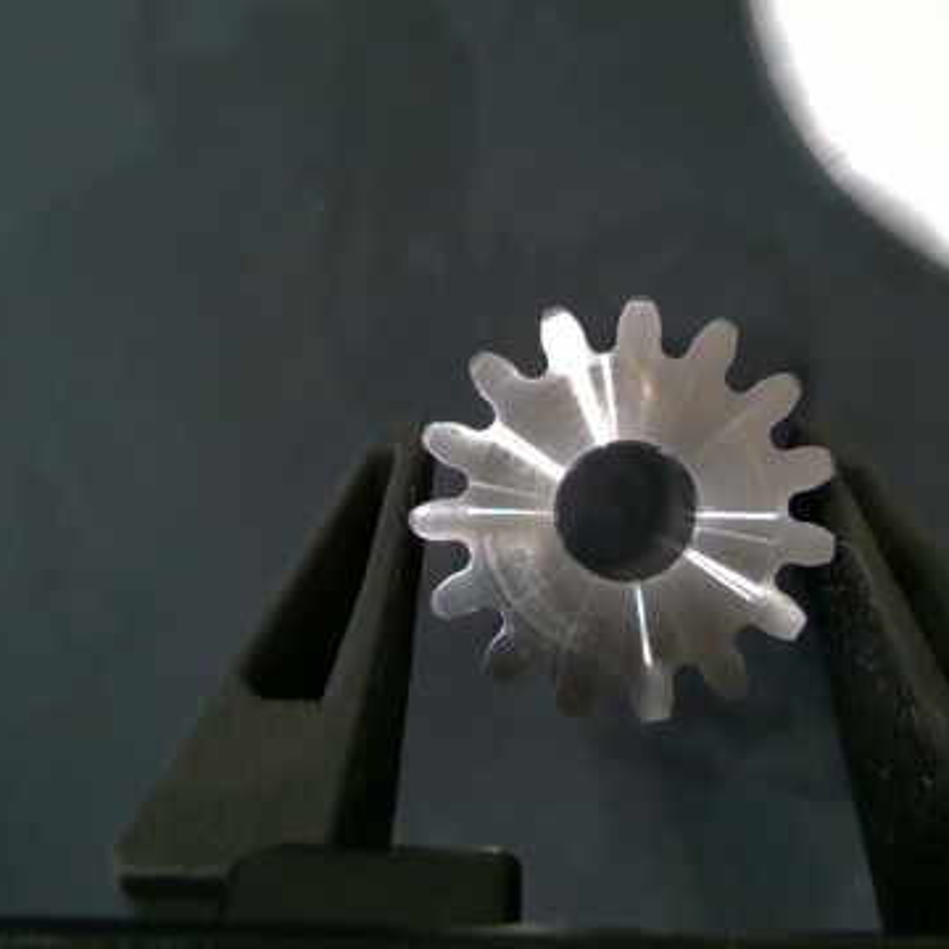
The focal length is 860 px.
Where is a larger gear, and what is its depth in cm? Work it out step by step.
Position in the image: (631, 618)
Edge pixels: (412, 511), (786, 511)
Apparent span = 786 - 412 = 374 px
True span ~ 4.2 cm
Distance from the camera = focal length * true span / apparent span = 860 * 4.2 / 374 = 9.7 cm
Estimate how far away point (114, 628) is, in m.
0.187
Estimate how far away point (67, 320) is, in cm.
18.2
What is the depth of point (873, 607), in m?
0.088
